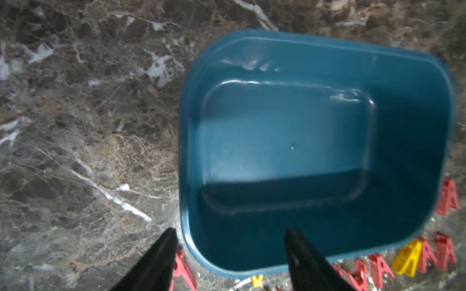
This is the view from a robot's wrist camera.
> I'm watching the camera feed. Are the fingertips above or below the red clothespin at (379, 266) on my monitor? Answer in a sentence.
In the frame, the fingertips are above the red clothespin at (379, 266).
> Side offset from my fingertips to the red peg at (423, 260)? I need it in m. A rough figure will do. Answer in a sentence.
The off-center distance of the red peg at (423, 260) from the gripper centerline is 0.31 m to the right.
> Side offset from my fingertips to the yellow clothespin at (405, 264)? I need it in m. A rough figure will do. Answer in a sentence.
The off-center distance of the yellow clothespin at (405, 264) from the gripper centerline is 0.27 m to the right.
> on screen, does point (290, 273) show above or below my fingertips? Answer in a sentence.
Point (290, 273) appears below the fingertips in the frame.
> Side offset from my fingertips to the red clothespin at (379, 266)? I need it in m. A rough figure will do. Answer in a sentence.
The off-center distance of the red clothespin at (379, 266) from the gripper centerline is 0.22 m to the right.
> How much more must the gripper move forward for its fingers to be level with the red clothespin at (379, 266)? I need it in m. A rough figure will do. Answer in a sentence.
Along where the gripper points, the separation between its tips and the red clothespin at (379, 266) is 0.07 m.
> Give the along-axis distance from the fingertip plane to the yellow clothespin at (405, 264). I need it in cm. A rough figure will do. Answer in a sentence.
For the fingertips to be even with the yellow clothespin at (405, 264), the arm must advance 8 cm.
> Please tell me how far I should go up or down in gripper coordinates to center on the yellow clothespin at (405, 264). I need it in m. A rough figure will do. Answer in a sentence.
The up/down move of the end effector in its own frame that lines it up with the yellow clothespin at (405, 264) is 0.18 m down.
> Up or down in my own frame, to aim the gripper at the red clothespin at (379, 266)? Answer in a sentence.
In the gripper's own frame, pointing straight at the red clothespin at (379, 266) requires the gripper to move down.
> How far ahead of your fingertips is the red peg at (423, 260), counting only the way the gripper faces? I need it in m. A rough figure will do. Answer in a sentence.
Depth-wise, along the approach, the red peg at (423, 260) lies in front of the fingers by 0.09 m.
